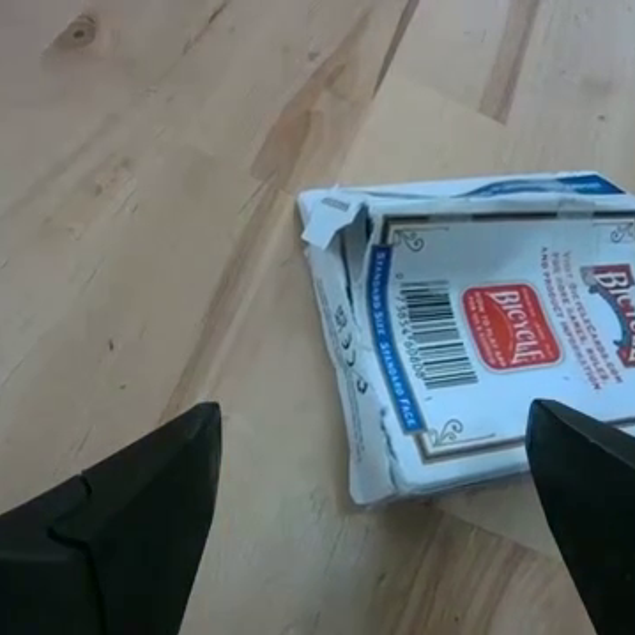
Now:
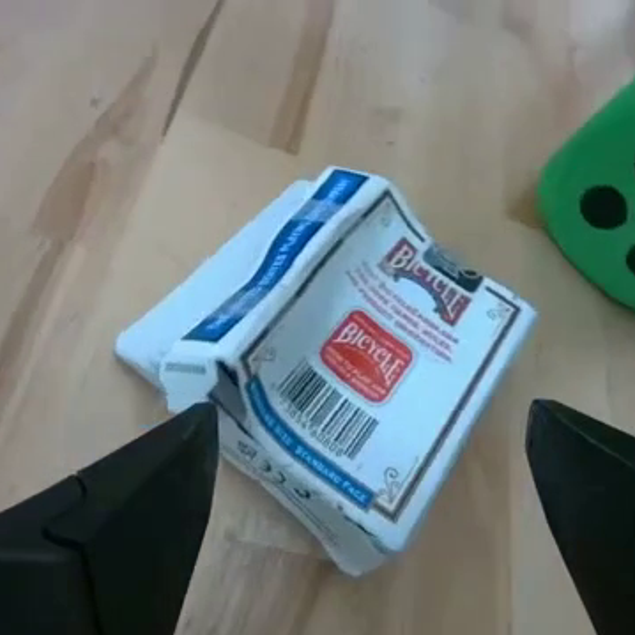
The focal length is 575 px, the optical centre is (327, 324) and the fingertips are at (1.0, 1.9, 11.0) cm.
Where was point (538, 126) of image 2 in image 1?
out of view
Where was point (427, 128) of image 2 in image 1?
out of view
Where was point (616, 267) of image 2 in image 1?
out of view
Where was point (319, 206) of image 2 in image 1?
[554, 183]
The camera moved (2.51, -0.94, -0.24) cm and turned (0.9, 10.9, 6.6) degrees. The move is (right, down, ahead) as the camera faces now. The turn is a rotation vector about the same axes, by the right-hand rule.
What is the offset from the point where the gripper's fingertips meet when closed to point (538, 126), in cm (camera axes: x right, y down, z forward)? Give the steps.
Match in image 1: out of view, so can't triangulate
Depth by eye ≈ 26.9 cm
Right of the camera = (x - centre x) · depth / focal length = (538 - 327) · 26.9 / 575 = 9.9 cm
Down from the camera = (y - centre y) · depth / focal length = (126 - 324) · 26.9 / 575 = -9.3 cm
Offset = (right, down, depth) - fingertips = (9.9, -9.3, 26.9) - (1.0, 1.9, 11.0) = (8.9, -11.2, 15.9) cm
Between the fingers? no
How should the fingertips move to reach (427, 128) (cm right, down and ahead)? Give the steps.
Match in image 1: out of view, so can't triangulate
Depth by eye ≈ 23.7 cm
Right of the camera = (x - centre x) · depth / focal length = (427 - 327) · 23.7 / 575 = 4.1 cm
Down from the camera = (y - centre y) · depth / focal length = (128 - 324) · 23.7 / 575 = -8.1 cm
Offset = (right, down, depth) - fingertips = (4.1, -8.1, 23.7) - (1.0, 1.9, 11.0) = (3.1, -10.0, 12.7) cm
Between the fingers? no
